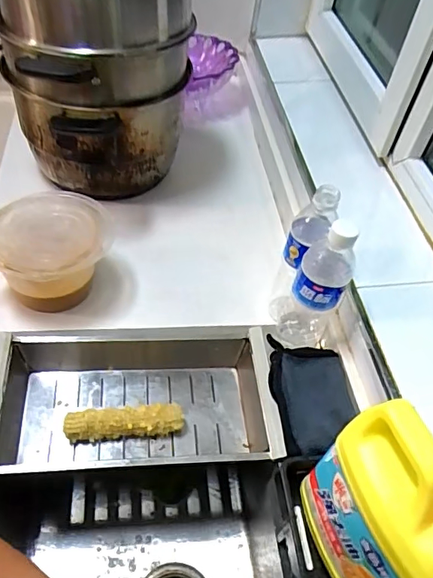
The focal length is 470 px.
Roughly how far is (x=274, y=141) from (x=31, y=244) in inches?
26.59

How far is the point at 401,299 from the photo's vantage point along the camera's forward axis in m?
0.67

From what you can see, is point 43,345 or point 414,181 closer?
point 43,345

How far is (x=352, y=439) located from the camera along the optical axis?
414mm

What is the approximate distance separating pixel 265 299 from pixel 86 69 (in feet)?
1.39

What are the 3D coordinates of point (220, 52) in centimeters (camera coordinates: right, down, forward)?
(0.8, -56.5, 118.9)

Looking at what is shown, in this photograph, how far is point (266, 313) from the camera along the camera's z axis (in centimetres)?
75.9

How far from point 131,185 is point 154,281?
185 millimetres

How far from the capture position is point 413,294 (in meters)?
0.67

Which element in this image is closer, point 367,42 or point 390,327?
point 390,327

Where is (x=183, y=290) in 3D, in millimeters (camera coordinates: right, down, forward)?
(-55, 3, 792)

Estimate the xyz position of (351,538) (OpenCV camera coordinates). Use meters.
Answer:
(0.126, 0.232, 0.425)

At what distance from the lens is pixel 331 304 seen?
0.60 metres

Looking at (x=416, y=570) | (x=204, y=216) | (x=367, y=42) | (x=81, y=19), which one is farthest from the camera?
(x=367, y=42)

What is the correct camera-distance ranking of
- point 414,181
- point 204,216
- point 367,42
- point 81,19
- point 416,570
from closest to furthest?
point 416,570
point 81,19
point 414,181
point 204,216
point 367,42

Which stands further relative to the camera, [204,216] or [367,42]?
[367,42]

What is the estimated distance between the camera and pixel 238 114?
1.16 m

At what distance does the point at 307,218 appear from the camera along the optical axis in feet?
2.08

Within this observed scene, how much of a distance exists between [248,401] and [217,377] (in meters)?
0.06

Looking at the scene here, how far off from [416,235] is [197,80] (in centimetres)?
58.9

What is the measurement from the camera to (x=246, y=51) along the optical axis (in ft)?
4.16

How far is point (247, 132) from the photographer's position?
3.758 feet

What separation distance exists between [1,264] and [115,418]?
256 mm
